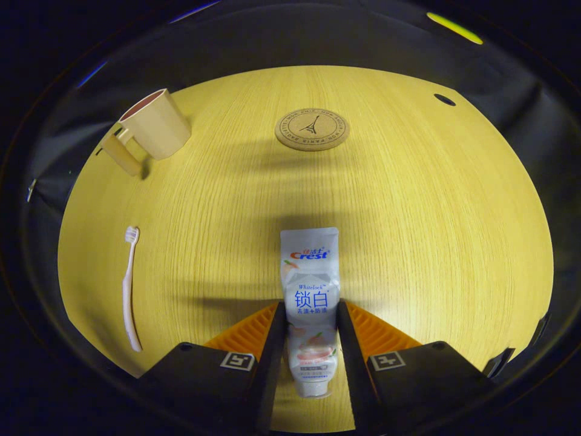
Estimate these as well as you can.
In this image, which is closer: the point at (437, 105) or the point at (441, 323)?
the point at (441, 323)
Given the point at (319, 127) and the point at (438, 205), return the one farther from the camera.
the point at (319, 127)
Tell me how far into the scene the point at (272, 272) sits, measured from the camera. Spell it out.
fifteen centimetres
Determine whether the point at (426, 218) is located at a distance greater than 8.5 centimetres from the camera. True or false?
true
